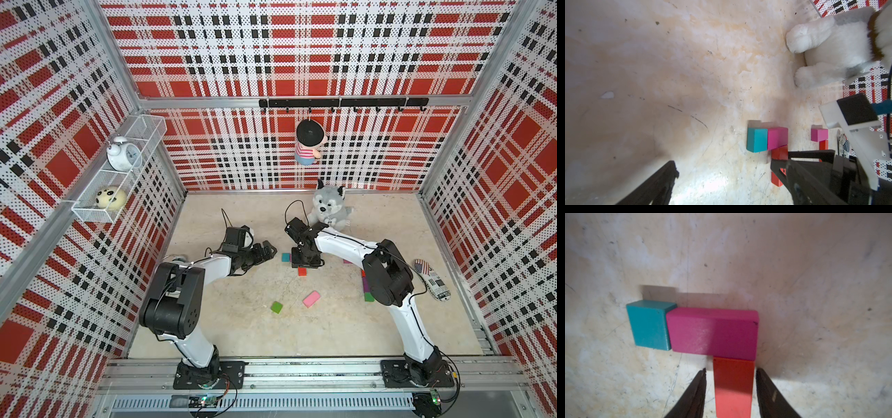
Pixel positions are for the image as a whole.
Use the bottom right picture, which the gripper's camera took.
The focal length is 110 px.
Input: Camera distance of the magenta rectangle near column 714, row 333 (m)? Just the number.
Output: 0.076
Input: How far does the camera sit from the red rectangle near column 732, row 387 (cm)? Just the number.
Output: 8.7
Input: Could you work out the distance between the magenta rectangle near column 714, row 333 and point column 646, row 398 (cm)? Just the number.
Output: 12.7
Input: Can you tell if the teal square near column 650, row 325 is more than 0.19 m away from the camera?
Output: No.
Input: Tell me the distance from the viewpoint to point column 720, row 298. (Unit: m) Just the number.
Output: 0.083
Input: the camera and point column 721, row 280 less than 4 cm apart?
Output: No.
